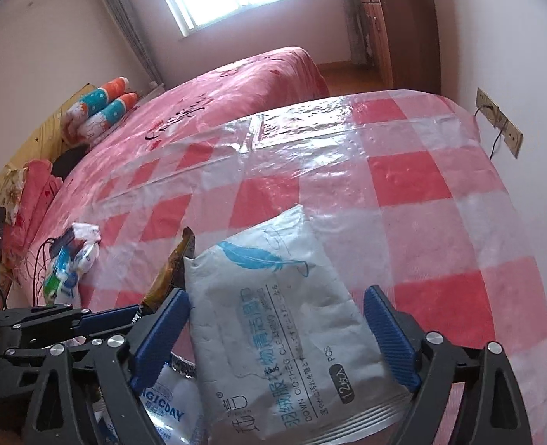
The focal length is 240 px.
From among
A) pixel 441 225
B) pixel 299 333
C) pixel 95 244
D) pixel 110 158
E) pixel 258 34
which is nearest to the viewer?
pixel 299 333

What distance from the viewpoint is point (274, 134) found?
25.7 centimetres

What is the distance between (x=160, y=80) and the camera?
2299mm

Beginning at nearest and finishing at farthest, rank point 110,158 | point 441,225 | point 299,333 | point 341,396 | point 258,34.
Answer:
point 341,396
point 299,333
point 441,225
point 110,158
point 258,34

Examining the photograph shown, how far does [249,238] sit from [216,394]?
88 mm

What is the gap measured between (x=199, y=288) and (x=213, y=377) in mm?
48

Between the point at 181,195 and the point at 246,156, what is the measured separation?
8.3 cm

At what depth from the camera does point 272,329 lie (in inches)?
3.98

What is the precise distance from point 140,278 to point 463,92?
1304mm

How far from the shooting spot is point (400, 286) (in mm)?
114

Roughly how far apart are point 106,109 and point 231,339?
2.226 m

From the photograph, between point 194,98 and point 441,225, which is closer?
point 441,225

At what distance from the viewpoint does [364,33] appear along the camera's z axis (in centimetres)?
152.7

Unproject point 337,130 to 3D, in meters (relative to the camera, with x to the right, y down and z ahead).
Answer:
(0.064, -0.093, 0.222)

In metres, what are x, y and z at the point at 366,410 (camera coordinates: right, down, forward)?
(0.037, 0.076, 0.069)

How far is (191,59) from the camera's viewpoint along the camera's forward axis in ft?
7.008

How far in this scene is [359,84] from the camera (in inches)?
62.13

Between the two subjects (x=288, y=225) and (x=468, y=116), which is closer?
(x=288, y=225)

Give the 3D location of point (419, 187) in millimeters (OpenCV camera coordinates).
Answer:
(104, -26, 148)

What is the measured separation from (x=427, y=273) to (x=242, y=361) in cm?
10.7

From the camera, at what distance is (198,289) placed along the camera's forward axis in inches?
4.74

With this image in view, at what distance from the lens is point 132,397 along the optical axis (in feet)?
0.140

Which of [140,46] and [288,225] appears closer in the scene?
[288,225]
